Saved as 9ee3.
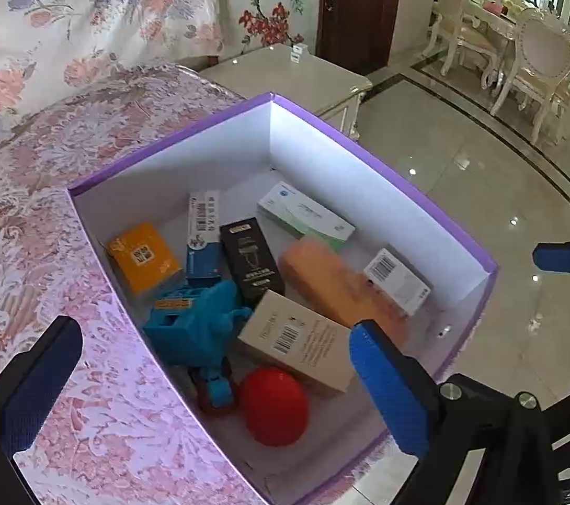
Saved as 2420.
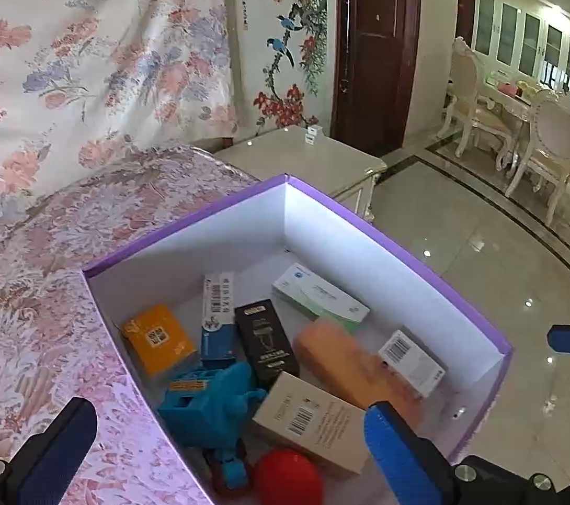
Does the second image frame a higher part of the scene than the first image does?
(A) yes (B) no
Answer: A
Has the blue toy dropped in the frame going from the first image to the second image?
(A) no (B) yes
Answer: B
